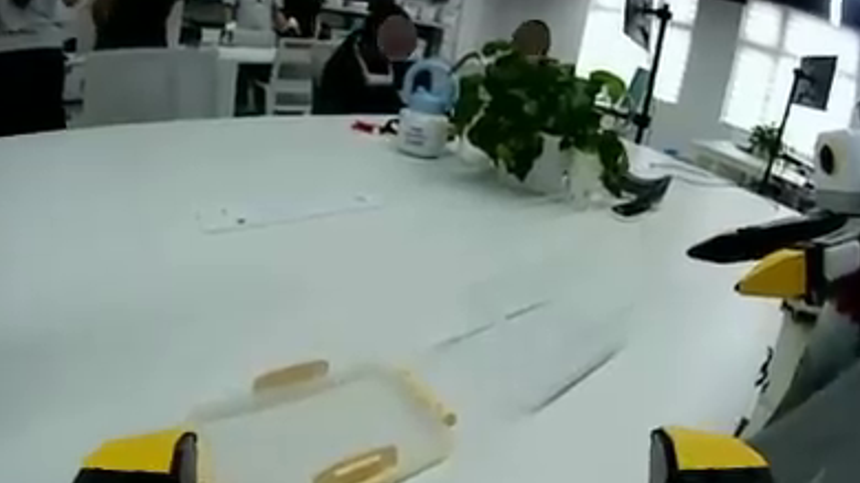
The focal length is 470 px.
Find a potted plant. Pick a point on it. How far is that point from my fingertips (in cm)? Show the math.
Where the fingertips would meet: at (434, 400), depth ≈ 12.4 cm
Potted plant: at (525, 113), depth ≈ 83.2 cm
Ahead = object depth − fingertip depth = 83.2 − 12.4 = 70.8 cm
Right of the fingertips ≈ 15.4 cm
Down from the fingertips ≈ -24.5 cm
Distance = √(ahead² + right² + down²) = √(70.8² + 15.4² + (-24.5)²) = 76.5 cm
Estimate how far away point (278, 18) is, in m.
4.344
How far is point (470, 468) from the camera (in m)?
0.294
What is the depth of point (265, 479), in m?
0.248
